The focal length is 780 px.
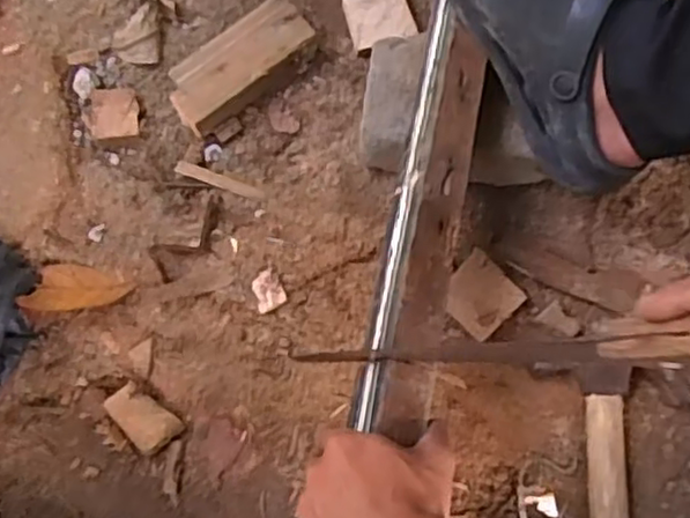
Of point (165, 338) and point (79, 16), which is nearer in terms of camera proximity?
point (165, 338)

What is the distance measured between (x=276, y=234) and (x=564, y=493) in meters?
0.32

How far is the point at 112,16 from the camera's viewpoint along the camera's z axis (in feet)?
2.44

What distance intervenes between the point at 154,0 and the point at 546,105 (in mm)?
386

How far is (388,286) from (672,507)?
0.31 meters

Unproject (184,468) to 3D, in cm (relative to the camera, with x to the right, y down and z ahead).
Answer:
(-12.8, 16.7, 61.9)

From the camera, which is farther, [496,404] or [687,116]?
[496,404]

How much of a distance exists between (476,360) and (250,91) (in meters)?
0.32

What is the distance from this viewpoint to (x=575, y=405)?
0.65 meters

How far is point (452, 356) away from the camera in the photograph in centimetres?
66.7

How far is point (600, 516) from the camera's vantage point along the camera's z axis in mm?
611

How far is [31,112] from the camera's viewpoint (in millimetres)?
700

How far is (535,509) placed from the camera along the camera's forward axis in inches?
24.87

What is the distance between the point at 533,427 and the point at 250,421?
0.765 ft

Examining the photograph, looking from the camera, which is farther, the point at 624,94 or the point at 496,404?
the point at 496,404

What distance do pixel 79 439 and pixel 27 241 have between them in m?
0.18

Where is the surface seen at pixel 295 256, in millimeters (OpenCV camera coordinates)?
(-43, -3, 677)

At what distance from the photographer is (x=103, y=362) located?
0.65 metres

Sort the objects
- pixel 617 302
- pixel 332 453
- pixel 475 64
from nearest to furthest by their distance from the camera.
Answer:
pixel 332 453 → pixel 475 64 → pixel 617 302

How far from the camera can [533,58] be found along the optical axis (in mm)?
567

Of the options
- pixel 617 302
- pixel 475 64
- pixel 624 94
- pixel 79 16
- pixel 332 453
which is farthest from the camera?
pixel 79 16

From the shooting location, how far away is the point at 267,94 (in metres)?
0.73

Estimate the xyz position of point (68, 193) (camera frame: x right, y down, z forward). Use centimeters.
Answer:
(-24.6, -5.8, 69.0)
